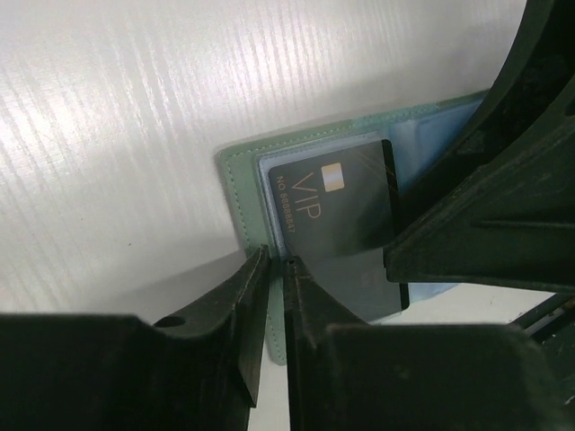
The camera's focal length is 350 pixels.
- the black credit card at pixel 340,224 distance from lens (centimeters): 16
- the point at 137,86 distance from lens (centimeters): 12
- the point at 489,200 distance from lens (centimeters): 12
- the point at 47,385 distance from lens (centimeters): 3
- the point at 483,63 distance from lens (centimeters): 19
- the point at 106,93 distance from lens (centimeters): 12
